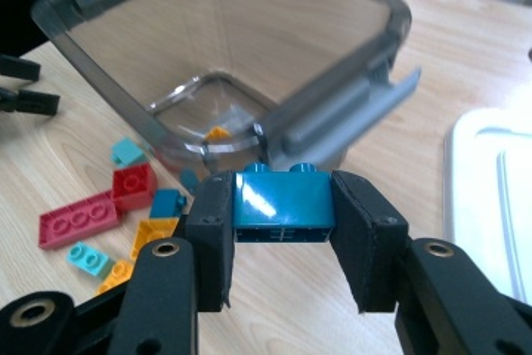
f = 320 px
<question>What is the distance between the camera and the long red block seen at (90,216)?</question>
<answer>around 261 millimeters</answer>
<question>What would the long red block seen at (90,216) measure tip to tip?</question>
<answer>around 63 millimeters</answer>
